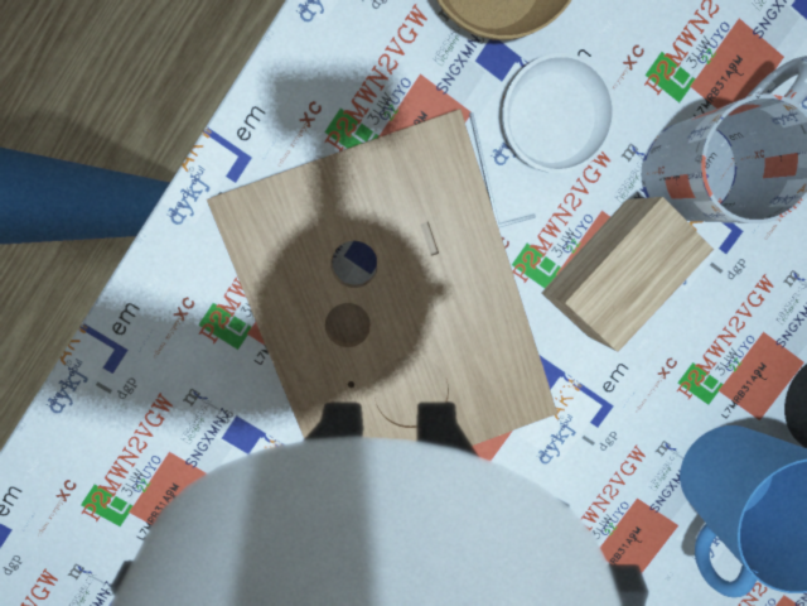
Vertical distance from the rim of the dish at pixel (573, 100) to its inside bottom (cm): 1.4 centimeters
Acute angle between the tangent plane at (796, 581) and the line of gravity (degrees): 4°
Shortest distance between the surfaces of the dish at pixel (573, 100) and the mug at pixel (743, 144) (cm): 3.4 centimeters
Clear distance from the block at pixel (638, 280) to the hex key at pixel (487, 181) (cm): 4.0 centimeters
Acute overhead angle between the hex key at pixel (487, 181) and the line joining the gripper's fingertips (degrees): 76°
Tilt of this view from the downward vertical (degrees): 9°
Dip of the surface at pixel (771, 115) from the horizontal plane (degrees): 89°
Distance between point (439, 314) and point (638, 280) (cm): 12.8 centimeters
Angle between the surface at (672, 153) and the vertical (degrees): 2°
